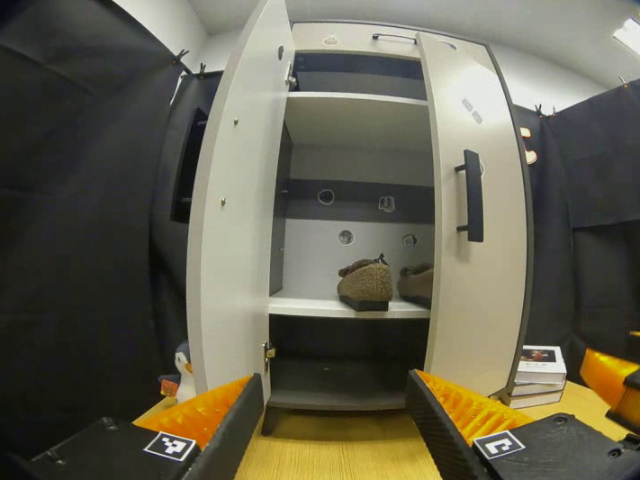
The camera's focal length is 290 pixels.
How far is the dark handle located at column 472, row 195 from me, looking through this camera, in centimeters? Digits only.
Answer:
35.6
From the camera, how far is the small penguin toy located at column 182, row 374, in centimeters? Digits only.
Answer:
53.8
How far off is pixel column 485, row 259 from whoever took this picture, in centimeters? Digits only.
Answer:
37.9
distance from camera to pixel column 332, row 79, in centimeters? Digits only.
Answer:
65.9
